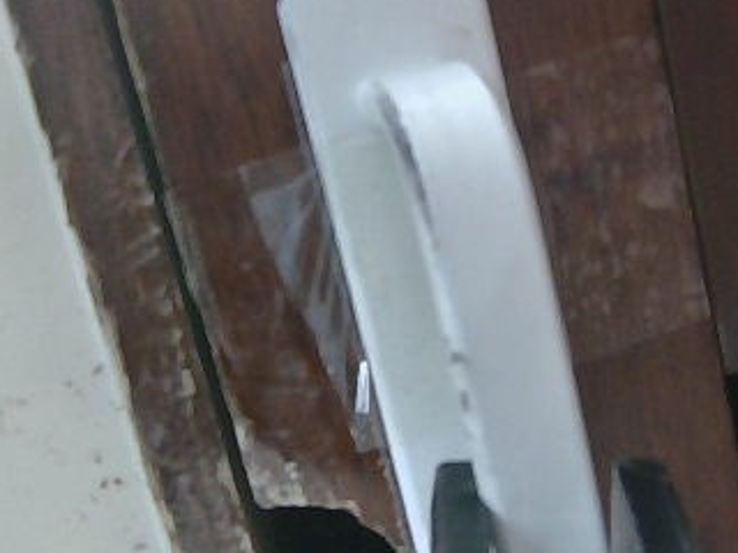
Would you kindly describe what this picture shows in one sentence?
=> A close-up of a white handle on a worn brown wooden surface with clear tape stuck to it, with dark gripper tips at the bottom edge.
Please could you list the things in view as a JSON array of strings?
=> ["white handle", "brown wooden surface", "clear tape", "dark gripper tips", "pale speckled surface"]
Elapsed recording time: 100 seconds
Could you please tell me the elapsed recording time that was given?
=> The elapsed recording time is 100 seconds.
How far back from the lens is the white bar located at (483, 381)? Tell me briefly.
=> Close to 13.3 cm.
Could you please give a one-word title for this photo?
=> Handle
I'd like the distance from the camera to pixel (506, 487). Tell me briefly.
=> Roughly 13.5 cm.
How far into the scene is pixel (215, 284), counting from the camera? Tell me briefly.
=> Depth: 16.5 cm.
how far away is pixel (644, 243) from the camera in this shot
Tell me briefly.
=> Pixel (644, 243) sits about 17.2 cm away.
